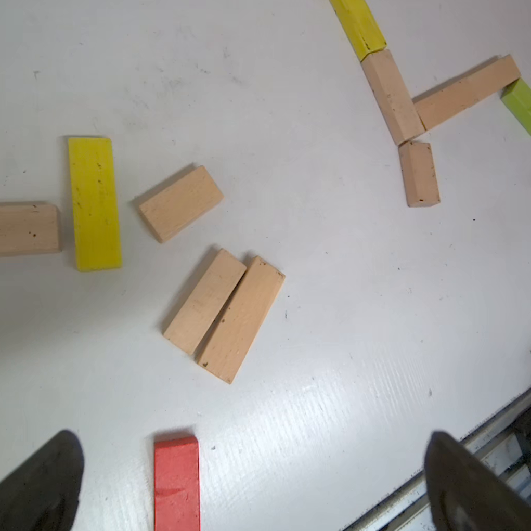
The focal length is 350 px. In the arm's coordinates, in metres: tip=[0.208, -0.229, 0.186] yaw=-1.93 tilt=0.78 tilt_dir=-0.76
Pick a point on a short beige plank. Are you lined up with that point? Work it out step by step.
Short beige plank: at (198, 311)
Where the gripper would land if lowered straight down: (170, 383)
Gap right in the image ≈ 0.016 m
Gap up in the image ≈ 0.046 m
Image right, in the arm's axes = (cos(yaw), sin(yaw)) = (cos(-1.93), sin(-1.93)) = (-0.352, -0.936)
Image up, in the arm's axes = (-sin(yaw), cos(yaw)) = (0.936, -0.352)
Move = gap right * image right + gap up * image up = 0.016 * (-0.352, -0.936) + 0.046 * (0.936, -0.352) = (0.037, -0.031) m
New position = tip + move = (0.208, -0.229) + (0.037, -0.031) = (0.245, -0.260) m
Distance to move = sqrt(0.037^2 + (-0.031)^2) = 0.048 m
Lined up (within 0.02 m)? 0.048 >= 0.02, so no
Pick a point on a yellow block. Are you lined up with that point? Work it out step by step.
Yellow block: at (91, 155)
Where the gripper would land if lowered straight down: (170, 383)
Gap right in the image ≈ -0.064 m
Gap up in the image ≈ 0.147 m
Image right, in the arm's axes = (cos(yaw), sin(yaw)) = (cos(-1.93), sin(-1.93)) = (-0.352, -0.936)
Image up, in the arm's axes = (-sin(yaw), cos(yaw)) = (0.936, -0.352)
Move = gap right * image right + gap up * image up = -0.064 * (-0.352, -0.936) + 0.147 * (0.936, -0.352) = (0.160, 0.008) m
New position = tip + move = (0.208, -0.229) + (0.160, 0.008) = (0.368, -0.221) m
Distance to move = sqrt(0.160^2 + 0.008^2) = 0.160 m
Lined up (within 0.02 m)? 0.160 >= 0.02, so no
